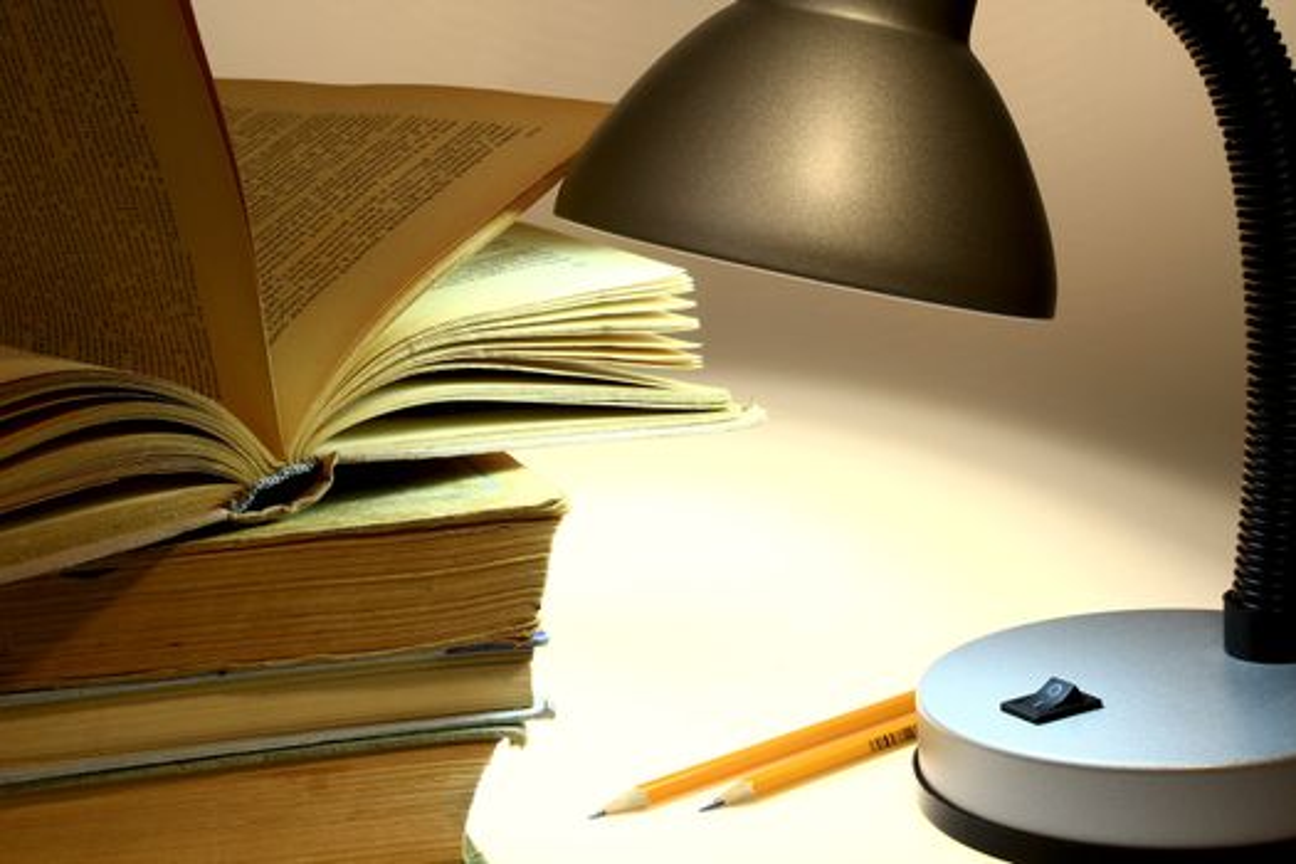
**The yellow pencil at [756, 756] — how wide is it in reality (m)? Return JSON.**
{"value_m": 0.006}

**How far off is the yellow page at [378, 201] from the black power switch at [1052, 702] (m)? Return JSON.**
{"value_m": 0.254}

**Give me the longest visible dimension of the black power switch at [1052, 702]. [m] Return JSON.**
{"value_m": 0.027}

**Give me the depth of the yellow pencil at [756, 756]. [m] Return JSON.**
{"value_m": 1.043}

